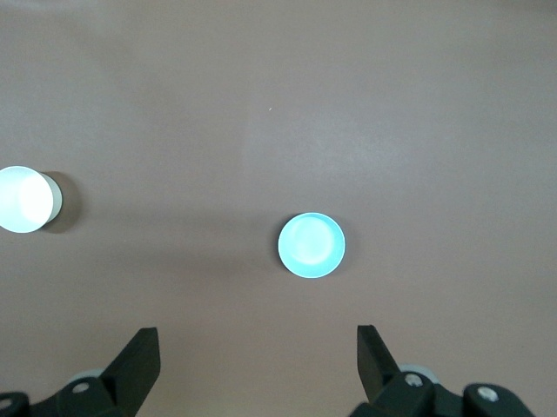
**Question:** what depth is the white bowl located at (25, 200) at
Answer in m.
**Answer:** I'd say 0.617 metres.

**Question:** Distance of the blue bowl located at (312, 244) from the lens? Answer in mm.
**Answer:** Maybe 632 millimetres.

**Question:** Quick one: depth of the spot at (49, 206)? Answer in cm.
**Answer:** Close to 61.2 centimetres.

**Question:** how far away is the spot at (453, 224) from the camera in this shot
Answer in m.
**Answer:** Depth: 0.634 metres.

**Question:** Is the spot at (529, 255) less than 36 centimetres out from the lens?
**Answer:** No.

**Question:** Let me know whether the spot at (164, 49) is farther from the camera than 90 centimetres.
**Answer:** No.

